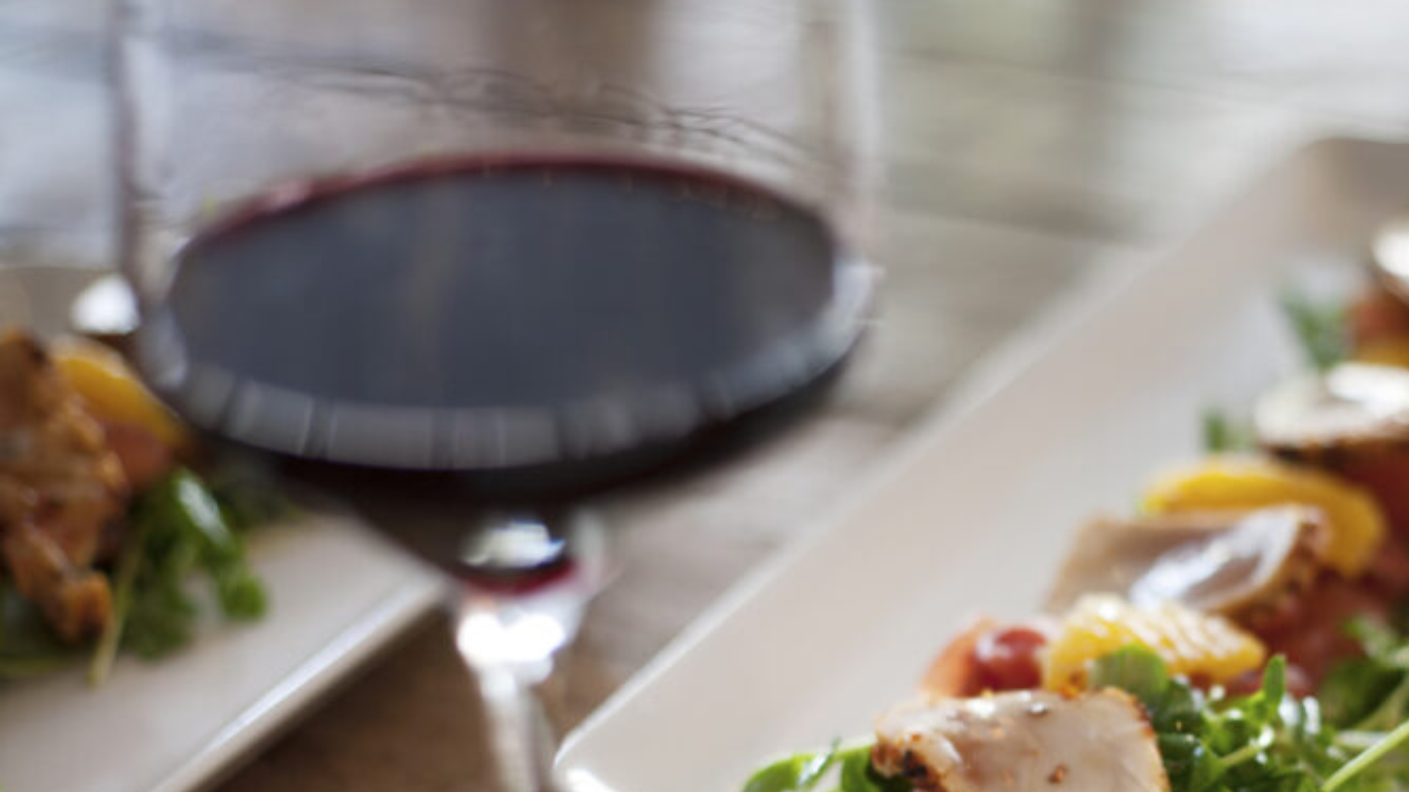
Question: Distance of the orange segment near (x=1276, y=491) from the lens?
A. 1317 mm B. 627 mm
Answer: B

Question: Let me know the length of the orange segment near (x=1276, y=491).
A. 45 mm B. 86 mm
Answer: A

